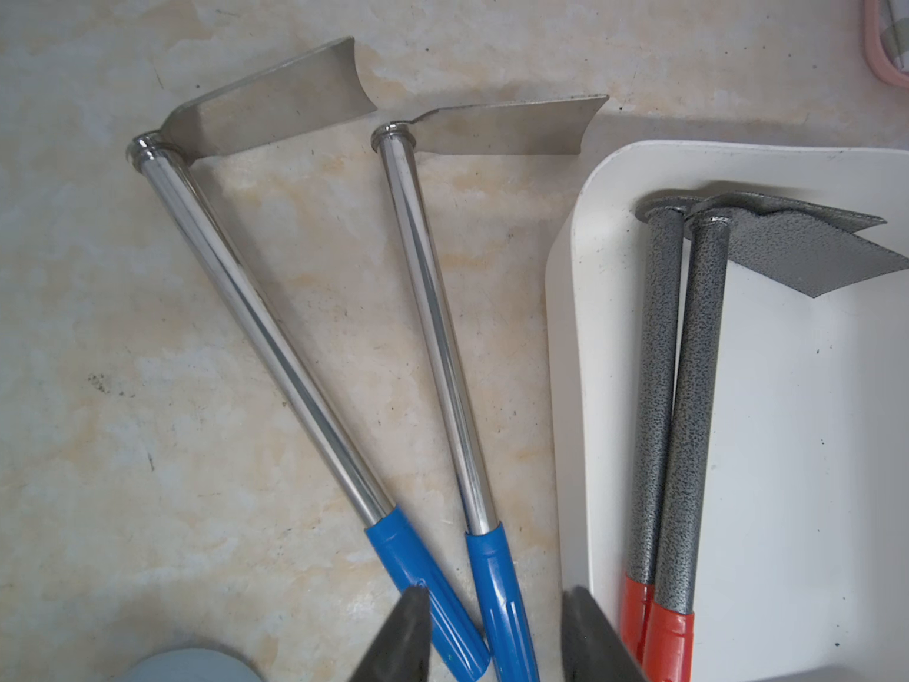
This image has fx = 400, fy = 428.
Using the camera's axis convention (x right, y down, z forward), give the vector in centimeters that goes from the gripper's fingertips to the blade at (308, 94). -9.8, -19.6, 13.2
Position of the speckled rough-coated shaft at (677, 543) w.r.t. the fingertips, camera axes x right, y down, z forward, in centimeters. 11.8, 4.9, 14.0
